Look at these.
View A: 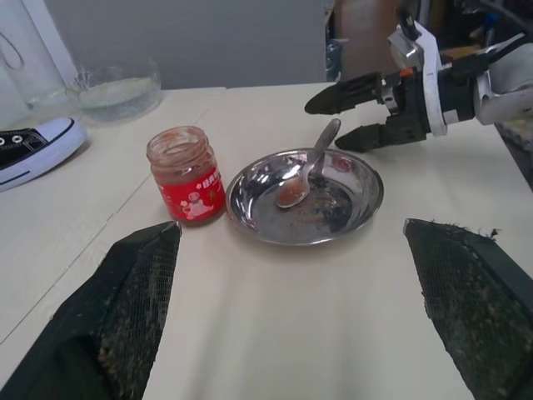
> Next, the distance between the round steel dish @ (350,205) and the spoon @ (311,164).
6.5 cm
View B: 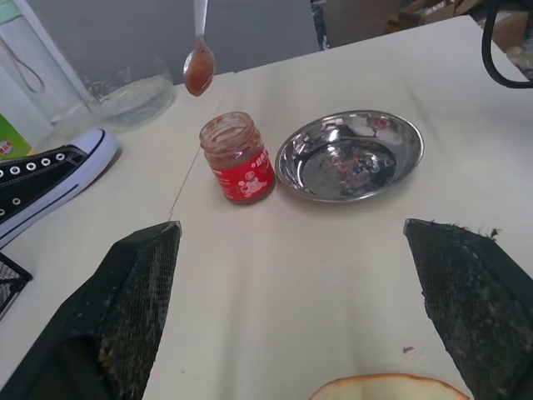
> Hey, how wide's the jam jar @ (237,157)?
5.3 cm
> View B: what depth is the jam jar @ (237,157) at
29.9 cm
